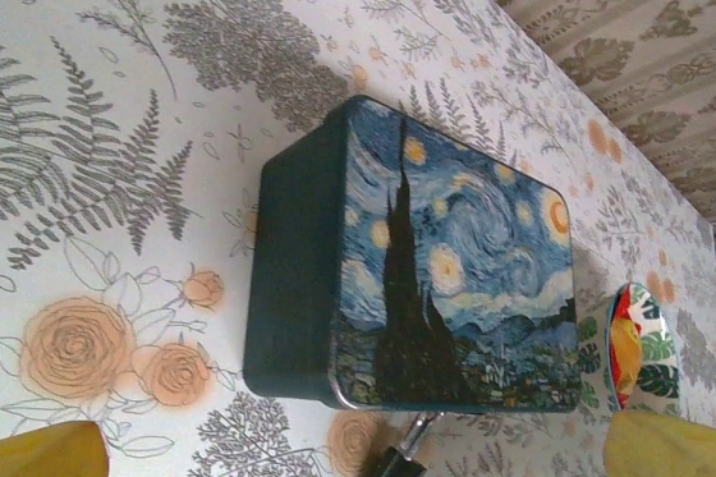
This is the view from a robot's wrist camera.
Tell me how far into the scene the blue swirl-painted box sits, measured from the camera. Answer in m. Around 0.209m
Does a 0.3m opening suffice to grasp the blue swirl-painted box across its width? Yes
